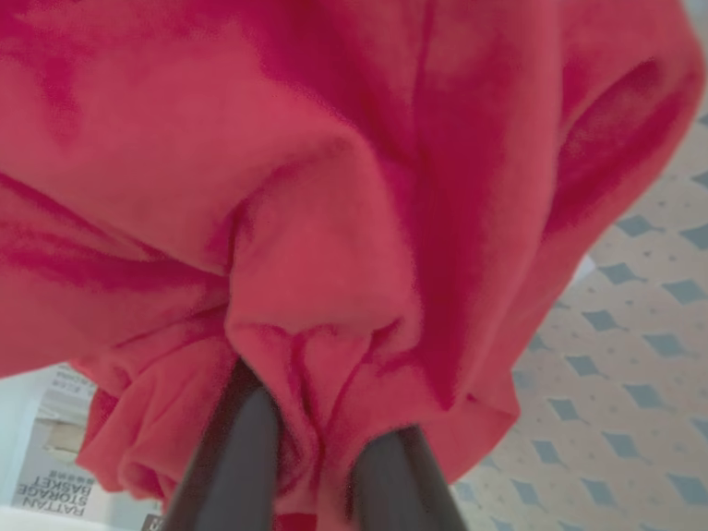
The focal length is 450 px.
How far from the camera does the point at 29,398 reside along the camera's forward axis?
0.415 ft

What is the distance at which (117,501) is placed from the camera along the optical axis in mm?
142

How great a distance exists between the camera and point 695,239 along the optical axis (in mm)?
115

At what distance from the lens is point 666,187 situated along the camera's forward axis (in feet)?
0.394

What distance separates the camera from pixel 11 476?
0.423ft
